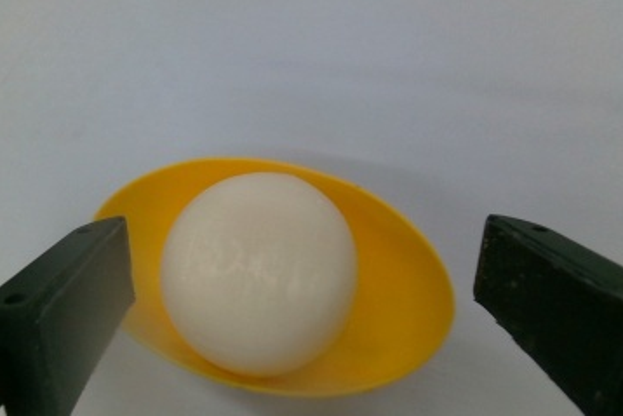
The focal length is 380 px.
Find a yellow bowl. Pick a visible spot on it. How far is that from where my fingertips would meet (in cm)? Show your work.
Where the fingertips would meet: at (297, 228), depth: about 11.2 cm
Yellow bowl: at (399, 321), depth: about 13.0 cm
Forward = object depth - fingertip depth = 13.0 - 11.2 = 1.8 cm
Right of the fingertips: about 3.7 cm
Down from the fingertips: about 3.3 cm
Distance = sqrt(forward^2 + right^2 + down^2) = sqrt(1.8^2 + 3.7^2 + 3.3^2) = 5.3 cm
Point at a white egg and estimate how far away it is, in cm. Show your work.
Pixel: (258, 268)
Edges: (258, 173), (258, 375)
Apparent span = 375 - 173 = 202 px
Physical span: about 6.5 cm
Depth = focal length * physical span / apparent span = 380 * 6.5 / 202 = 12.2 cm
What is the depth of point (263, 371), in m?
0.113
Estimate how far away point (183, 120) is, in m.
0.228
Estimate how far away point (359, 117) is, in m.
0.205
